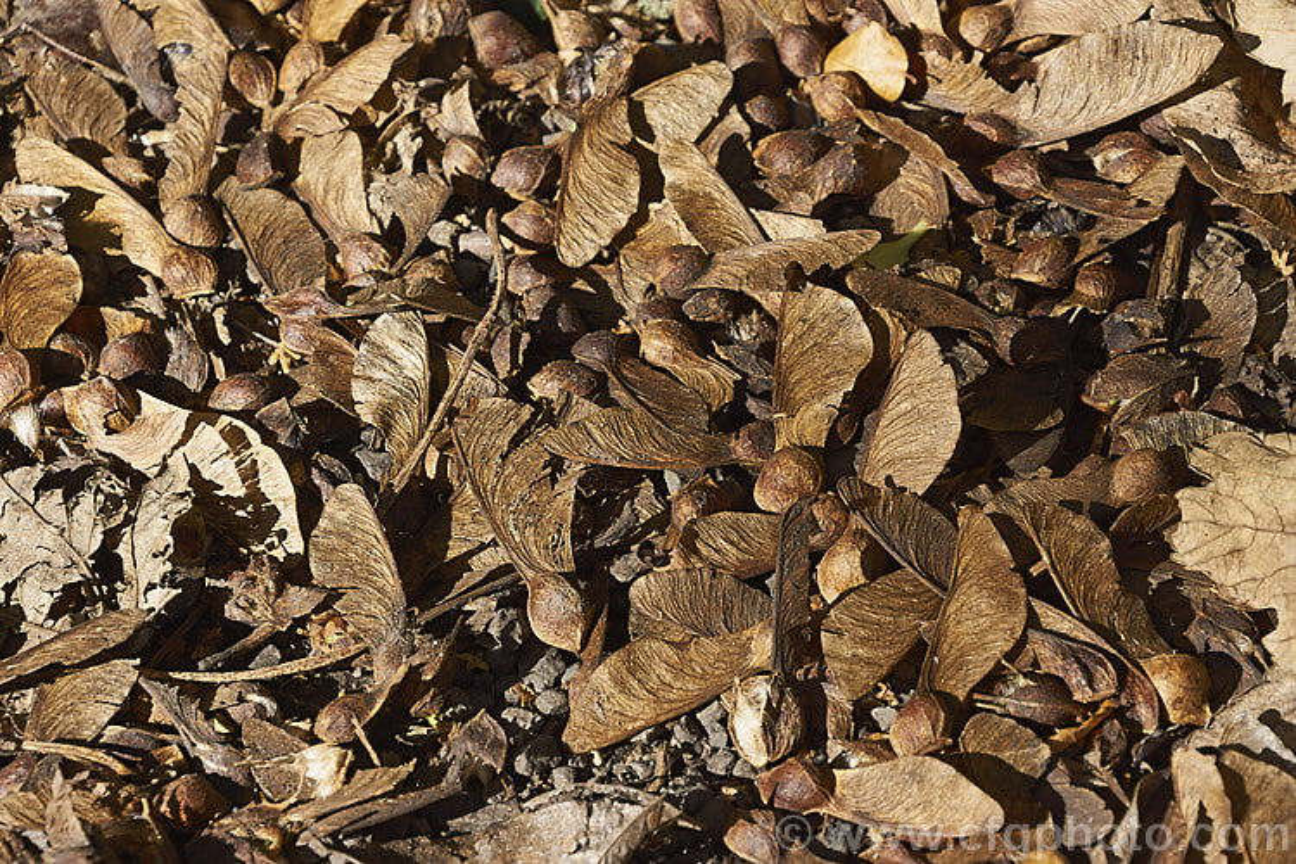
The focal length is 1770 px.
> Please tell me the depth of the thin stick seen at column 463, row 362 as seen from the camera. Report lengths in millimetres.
320 mm
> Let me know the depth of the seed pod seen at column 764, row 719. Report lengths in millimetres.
286 mm
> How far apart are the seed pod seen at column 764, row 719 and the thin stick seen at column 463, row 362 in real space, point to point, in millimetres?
86 mm
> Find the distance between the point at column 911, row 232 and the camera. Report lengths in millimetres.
343 mm
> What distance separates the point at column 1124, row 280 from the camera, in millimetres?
335 mm
